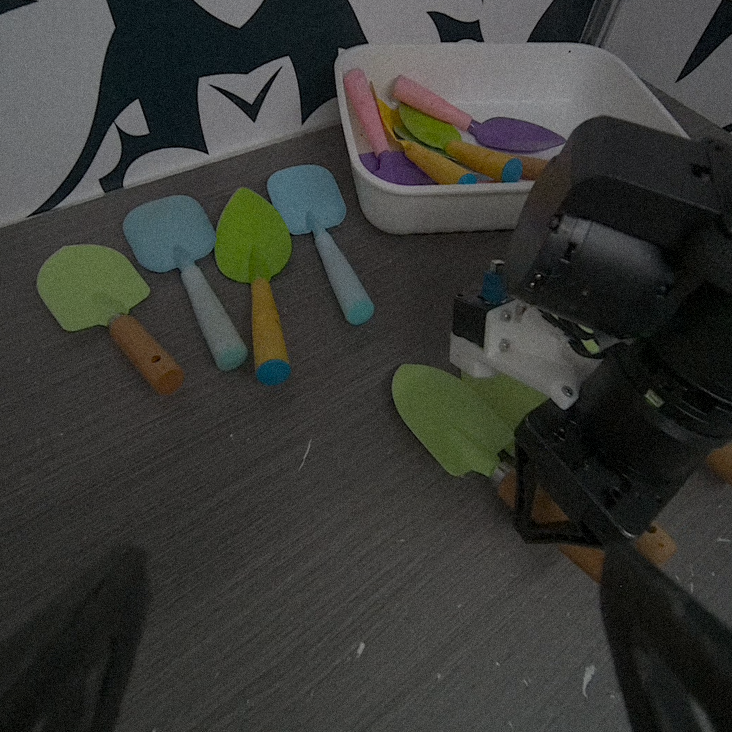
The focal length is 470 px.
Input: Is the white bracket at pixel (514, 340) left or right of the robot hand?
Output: right
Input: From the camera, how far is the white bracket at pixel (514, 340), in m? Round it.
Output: 0.28 metres
